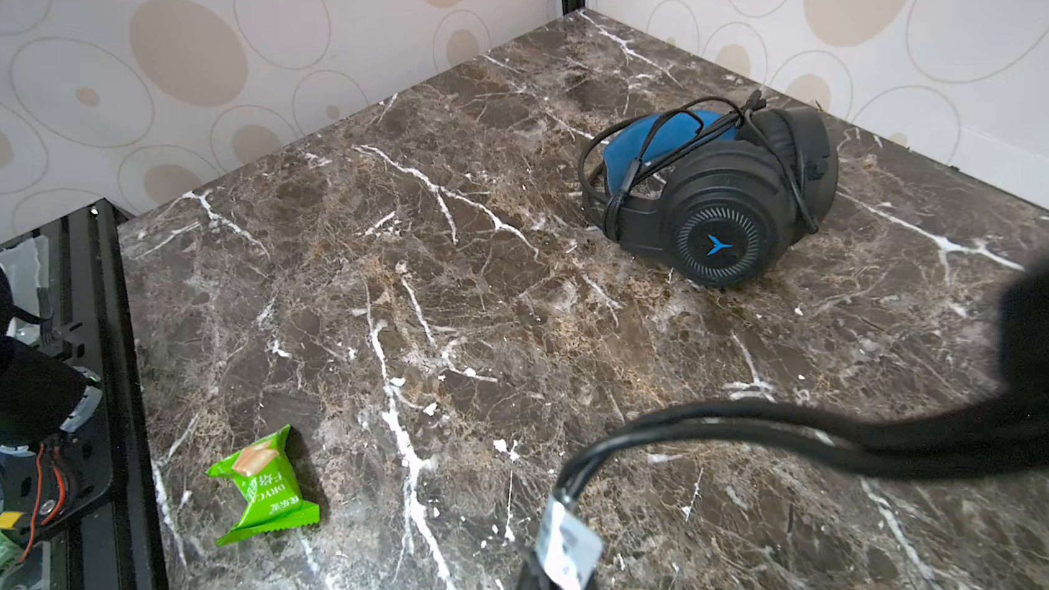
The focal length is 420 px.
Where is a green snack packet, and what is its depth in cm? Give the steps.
Position in the image: (256, 466)
Opposite edges: (248, 446), (269, 531)
Size in the image = sqrt((269 - 248)^2 + (531 - 446)^2) = 88 px
Real size: about 5.7 cm
Distance = focal length * real size / size in the image = 420 * 5.7 / 88 = 27.2 cm
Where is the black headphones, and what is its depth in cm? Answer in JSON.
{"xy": [745, 197], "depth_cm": 28.1}
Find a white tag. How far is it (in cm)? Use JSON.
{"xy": [567, 541], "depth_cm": 8.7}
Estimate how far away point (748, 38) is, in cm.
53.4
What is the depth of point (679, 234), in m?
0.31
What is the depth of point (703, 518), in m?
0.26
